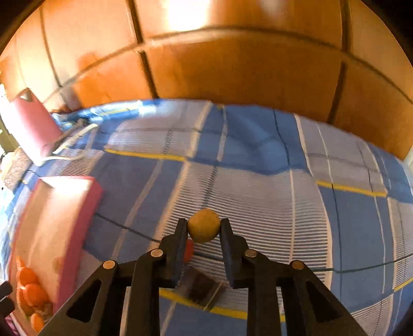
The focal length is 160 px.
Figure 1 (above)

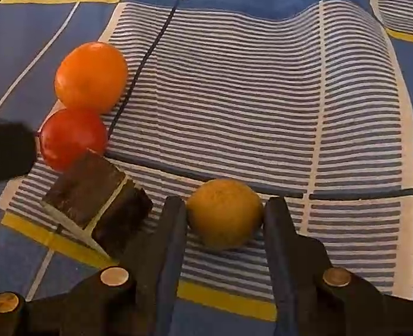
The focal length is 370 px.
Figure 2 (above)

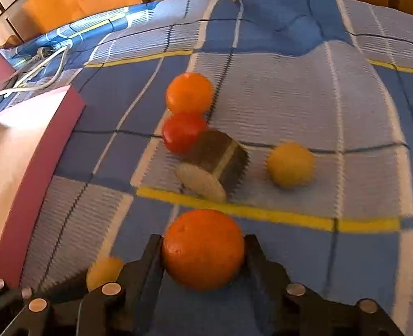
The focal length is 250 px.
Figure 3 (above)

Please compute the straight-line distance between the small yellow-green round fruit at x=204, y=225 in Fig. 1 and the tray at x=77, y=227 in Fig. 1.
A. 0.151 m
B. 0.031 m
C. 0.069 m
A.
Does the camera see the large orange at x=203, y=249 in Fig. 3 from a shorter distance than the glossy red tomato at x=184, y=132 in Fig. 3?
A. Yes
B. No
A.
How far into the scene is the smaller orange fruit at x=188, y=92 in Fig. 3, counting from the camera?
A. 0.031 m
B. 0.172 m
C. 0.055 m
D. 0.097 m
B.
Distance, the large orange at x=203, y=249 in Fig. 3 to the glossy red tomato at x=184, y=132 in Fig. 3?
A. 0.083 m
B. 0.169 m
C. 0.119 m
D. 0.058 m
A.
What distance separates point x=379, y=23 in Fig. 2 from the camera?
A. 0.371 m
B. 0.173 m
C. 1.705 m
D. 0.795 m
B.
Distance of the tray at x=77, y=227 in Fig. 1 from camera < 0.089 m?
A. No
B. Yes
A.
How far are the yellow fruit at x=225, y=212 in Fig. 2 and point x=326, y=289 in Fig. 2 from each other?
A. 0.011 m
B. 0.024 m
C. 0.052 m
C.
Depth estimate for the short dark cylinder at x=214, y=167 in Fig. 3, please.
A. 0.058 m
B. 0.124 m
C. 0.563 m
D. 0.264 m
B.
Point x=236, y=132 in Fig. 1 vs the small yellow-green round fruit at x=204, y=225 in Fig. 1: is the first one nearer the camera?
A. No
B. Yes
A.
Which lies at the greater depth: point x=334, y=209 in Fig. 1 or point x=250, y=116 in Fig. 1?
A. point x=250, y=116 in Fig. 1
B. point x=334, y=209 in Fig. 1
A.
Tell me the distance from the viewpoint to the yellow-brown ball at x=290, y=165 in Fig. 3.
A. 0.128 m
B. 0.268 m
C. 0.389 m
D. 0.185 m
A.
